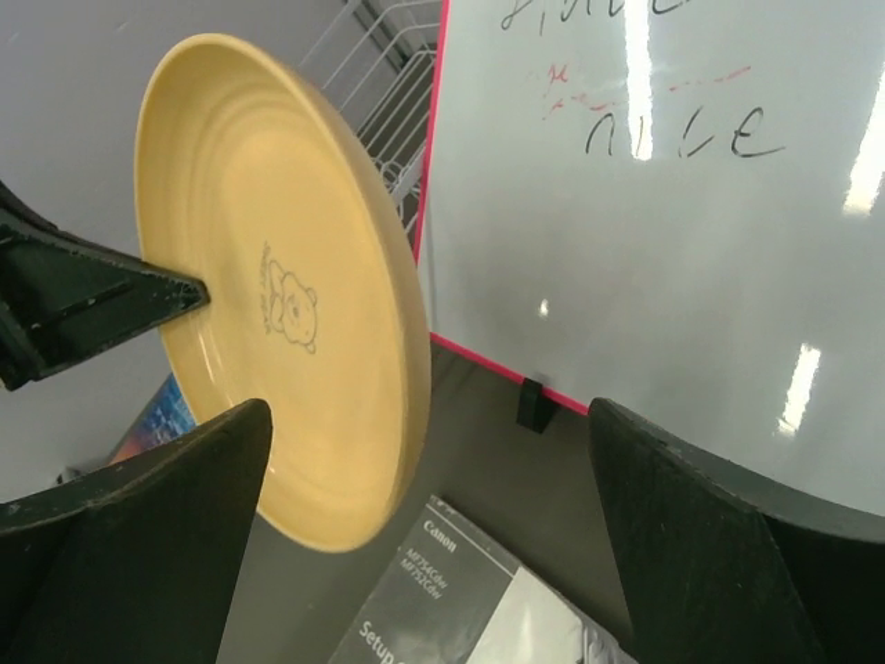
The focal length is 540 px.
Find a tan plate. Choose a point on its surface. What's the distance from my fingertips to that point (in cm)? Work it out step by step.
Where the fingertips would meet: pixel (428, 410), depth ≈ 14.9 cm
Tan plate: pixel (263, 199), depth ≈ 22.0 cm
Forward = object depth − fingertip depth = 22.0 − 14.9 = 7.1 cm
Right of the fingertips ≈ -6.9 cm
Down from the fingertips ≈ -7.6 cm
Distance = √(forward² + right² + down²) = √(7.1² + (-6.9)² + (-7.6)²) = 12.5 cm
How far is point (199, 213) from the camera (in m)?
0.25
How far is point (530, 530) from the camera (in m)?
0.33
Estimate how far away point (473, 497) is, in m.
0.37
